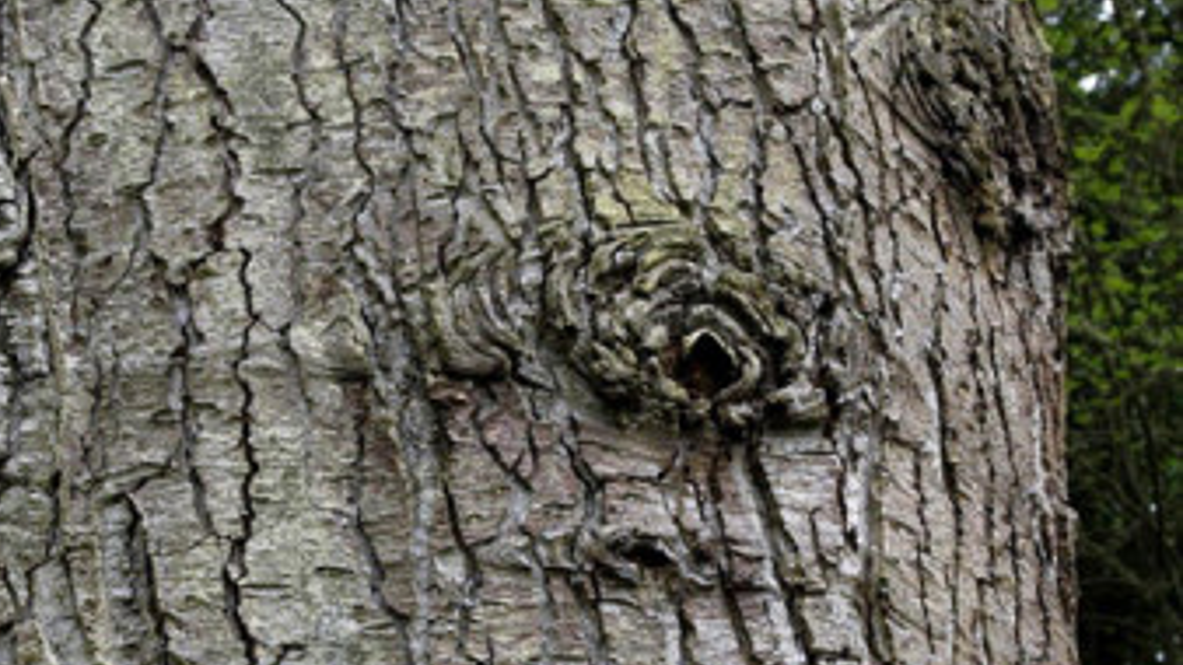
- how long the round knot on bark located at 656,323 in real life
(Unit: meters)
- ~0.18 m.
